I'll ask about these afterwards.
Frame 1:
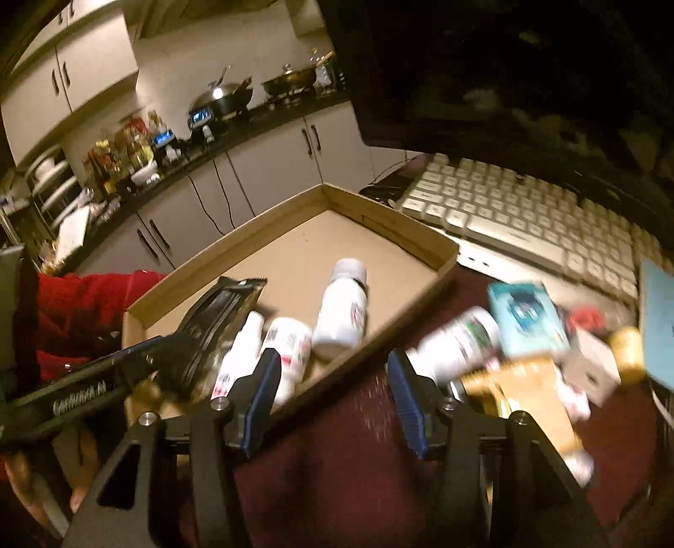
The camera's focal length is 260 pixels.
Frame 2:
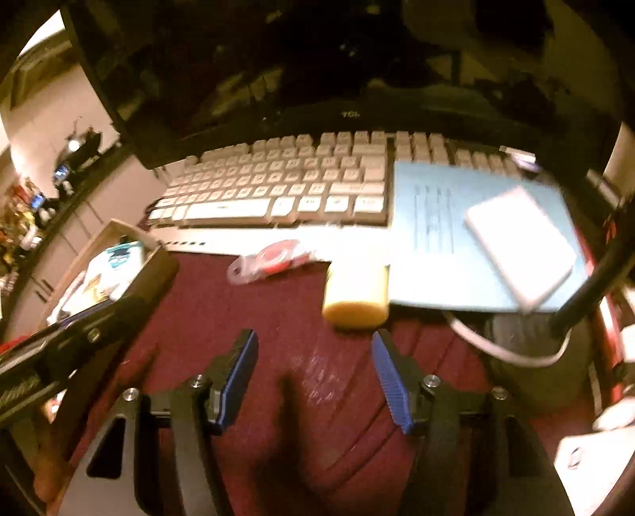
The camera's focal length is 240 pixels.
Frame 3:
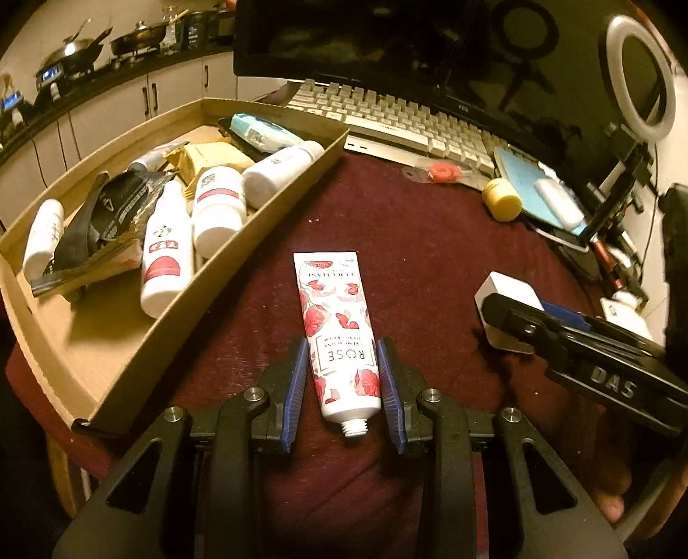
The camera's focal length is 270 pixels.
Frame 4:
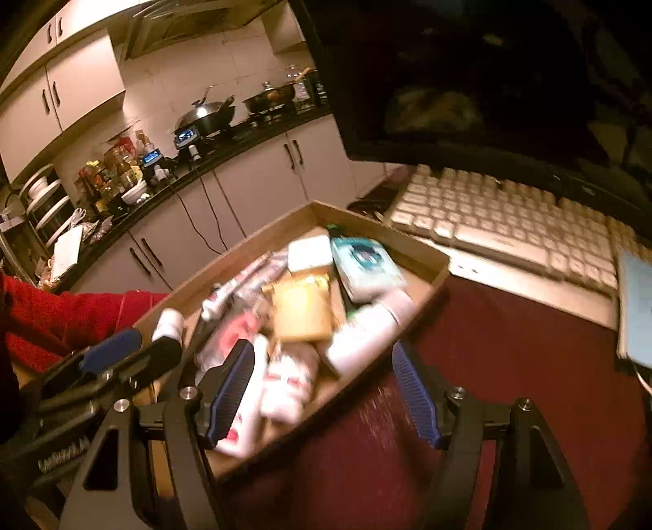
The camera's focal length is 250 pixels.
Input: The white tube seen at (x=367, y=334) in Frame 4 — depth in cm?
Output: The camera is separated from the white tube seen at (x=367, y=334) in Frame 4 by 16.8 centimetres.
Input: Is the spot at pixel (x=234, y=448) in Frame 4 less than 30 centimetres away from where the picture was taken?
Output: Yes
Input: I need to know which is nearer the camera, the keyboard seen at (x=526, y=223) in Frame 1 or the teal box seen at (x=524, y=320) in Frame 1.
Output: Weighing the keyboard seen at (x=526, y=223) in Frame 1 against the teal box seen at (x=524, y=320) in Frame 1 for camera distance, the nearer is the teal box.
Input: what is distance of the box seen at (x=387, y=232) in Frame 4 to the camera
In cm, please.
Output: The box seen at (x=387, y=232) in Frame 4 lies at roughly 24.2 centimetres from the camera.
